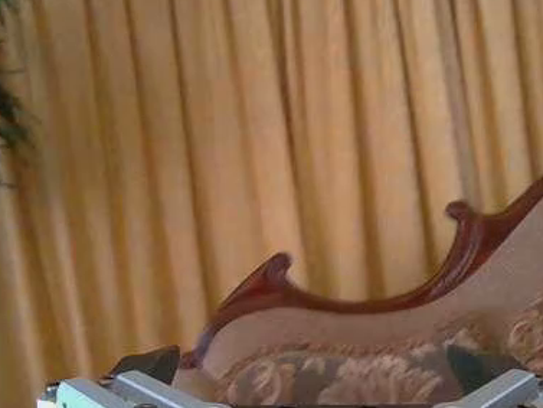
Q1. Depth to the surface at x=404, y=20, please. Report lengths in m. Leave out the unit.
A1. 2.21

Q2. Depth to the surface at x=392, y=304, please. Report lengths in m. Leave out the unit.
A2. 1.67

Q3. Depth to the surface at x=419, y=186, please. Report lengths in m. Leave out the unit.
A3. 2.20

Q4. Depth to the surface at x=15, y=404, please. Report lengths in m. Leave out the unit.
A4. 2.25

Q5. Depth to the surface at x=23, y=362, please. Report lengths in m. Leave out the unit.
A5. 2.23

